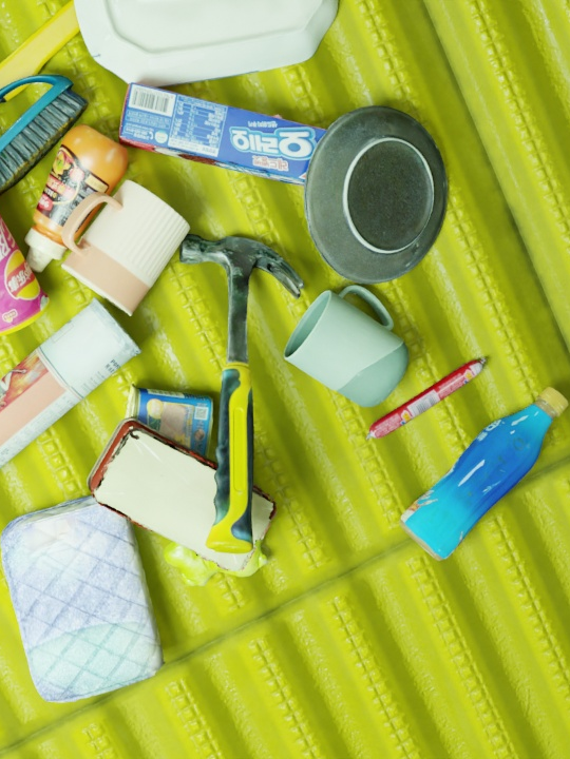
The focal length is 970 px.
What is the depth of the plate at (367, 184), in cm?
97.3
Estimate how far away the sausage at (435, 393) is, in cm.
103.7
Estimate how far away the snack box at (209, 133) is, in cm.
95.7
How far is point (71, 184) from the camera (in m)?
0.91
